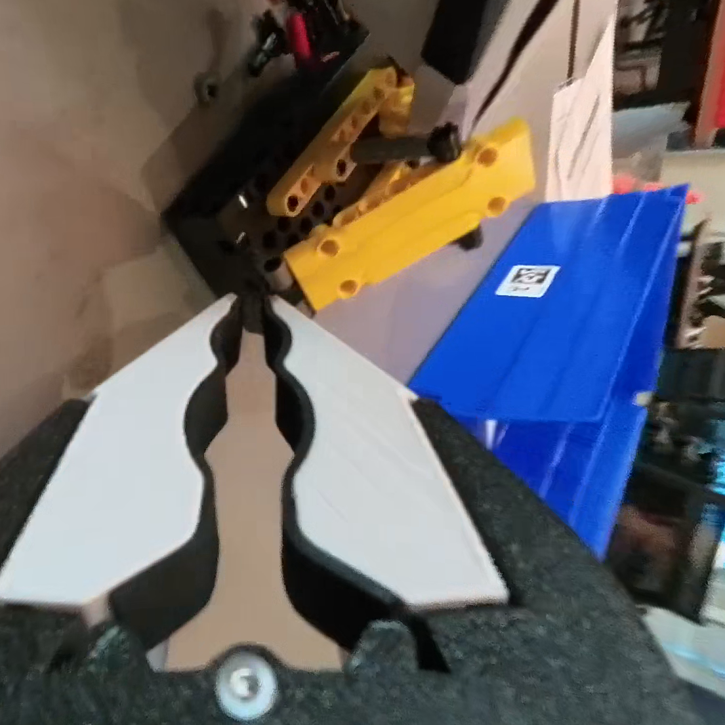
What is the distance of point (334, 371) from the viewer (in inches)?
4.13

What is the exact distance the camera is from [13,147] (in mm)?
113

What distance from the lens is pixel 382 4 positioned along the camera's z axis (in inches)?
5.98

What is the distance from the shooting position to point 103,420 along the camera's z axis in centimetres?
8.4

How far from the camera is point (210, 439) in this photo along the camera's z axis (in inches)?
4.04

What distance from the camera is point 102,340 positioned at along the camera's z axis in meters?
0.14

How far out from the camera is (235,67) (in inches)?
6.71

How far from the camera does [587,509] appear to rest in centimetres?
48.2

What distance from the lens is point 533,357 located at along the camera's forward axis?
0.33 metres
